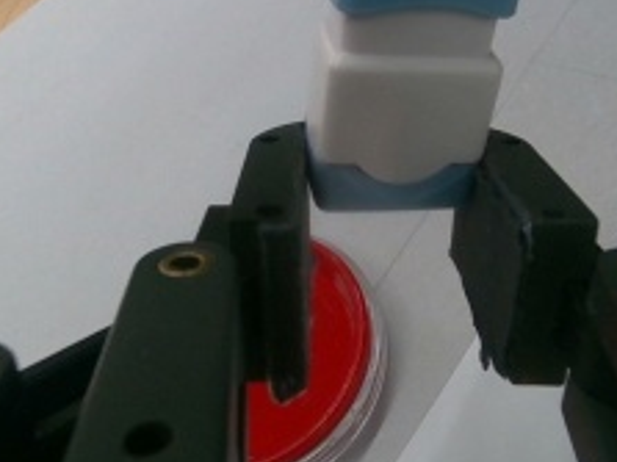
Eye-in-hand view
1. Is it the case that the spot at (x=148, y=183) is closer to the camera than the spot at (x=139, y=374)?
1. Yes
2. No
2
2. Between the spot at (x=20, y=95) and the spot at (x=294, y=186), which is nearer the lens?
1. the spot at (x=294, y=186)
2. the spot at (x=20, y=95)
1
3. Relative to the camera, is the spot at (x=604, y=408) farther off than the spot at (x=551, y=125)?
1. No
2. Yes
1
